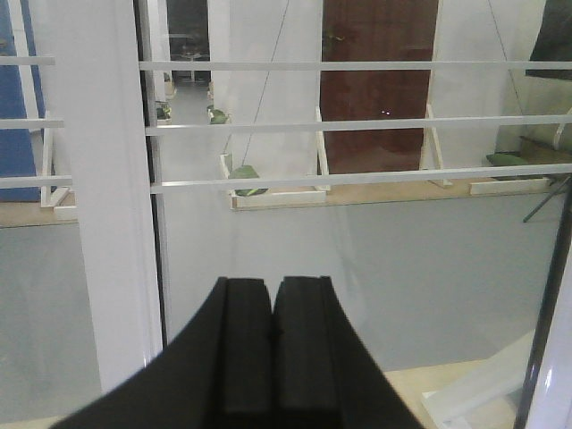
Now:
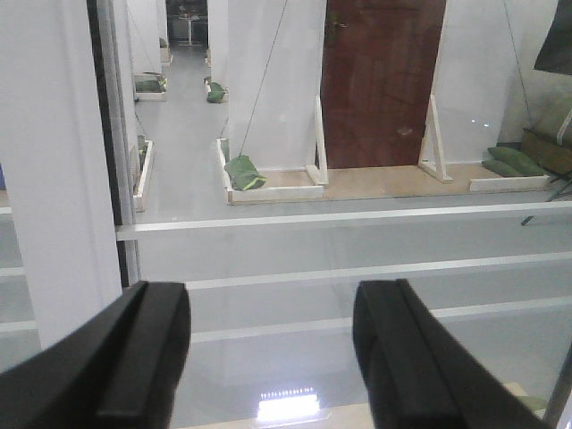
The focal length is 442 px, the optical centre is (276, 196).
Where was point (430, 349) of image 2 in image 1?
on the gripper
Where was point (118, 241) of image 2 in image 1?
[140, 70]
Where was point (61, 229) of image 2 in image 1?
[92, 40]
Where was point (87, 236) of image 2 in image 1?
[114, 49]
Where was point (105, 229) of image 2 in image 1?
[130, 44]
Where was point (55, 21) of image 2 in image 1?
out of view
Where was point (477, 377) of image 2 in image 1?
on the gripper
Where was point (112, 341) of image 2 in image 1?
on the gripper
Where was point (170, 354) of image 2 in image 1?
on the gripper
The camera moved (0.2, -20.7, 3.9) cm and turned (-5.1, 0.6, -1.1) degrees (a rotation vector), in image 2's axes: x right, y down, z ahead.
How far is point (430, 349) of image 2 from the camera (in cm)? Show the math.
Same point in image 1: it moves with the camera, so can't triangulate
Depth ≈ 8.6 cm
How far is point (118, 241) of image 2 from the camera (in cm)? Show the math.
Same point in image 1: (140, 70)
Lens distortion: small
Without the rotation = (140, 70) rotated by (5.1, -0.6, 1.1) degrees = (134, 23)
Disparity in y = 23 - 241 = -218 px
Pixels from centre = 23 - 196 = -173 px
Depth = (focal length × move down - pixels from centre × move ahead) / disparity = (442 × (-20.7) - (-173) × 3.9) / (-218) = (-9149.4 - (-674.7)) / (-218) = -8474.7 / (-218) = 38.9 cm
